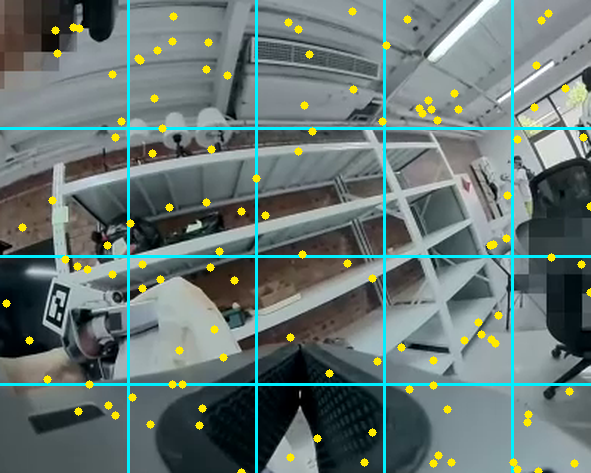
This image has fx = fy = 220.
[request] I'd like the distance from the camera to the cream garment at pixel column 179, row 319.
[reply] Around 19 cm.
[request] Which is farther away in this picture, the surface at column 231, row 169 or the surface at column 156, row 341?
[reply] The surface at column 231, row 169.
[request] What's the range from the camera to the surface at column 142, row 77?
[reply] Around 132 cm.
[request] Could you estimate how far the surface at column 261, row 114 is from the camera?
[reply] Around 185 cm.
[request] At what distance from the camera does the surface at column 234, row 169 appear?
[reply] Around 128 cm.
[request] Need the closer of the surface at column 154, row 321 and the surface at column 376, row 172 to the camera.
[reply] The surface at column 154, row 321.
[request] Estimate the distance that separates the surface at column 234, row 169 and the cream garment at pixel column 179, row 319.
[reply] Around 121 cm.
